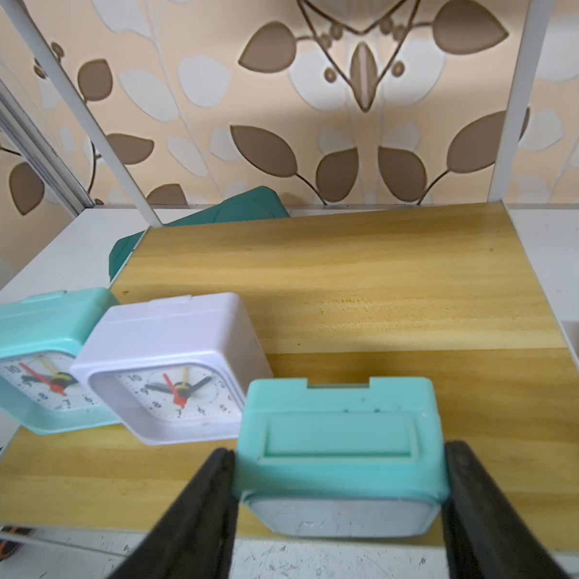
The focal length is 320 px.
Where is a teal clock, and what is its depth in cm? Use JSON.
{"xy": [12, 354], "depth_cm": 13.3}
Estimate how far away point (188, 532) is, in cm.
7.2
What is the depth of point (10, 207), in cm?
56.2
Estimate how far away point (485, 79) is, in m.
0.405
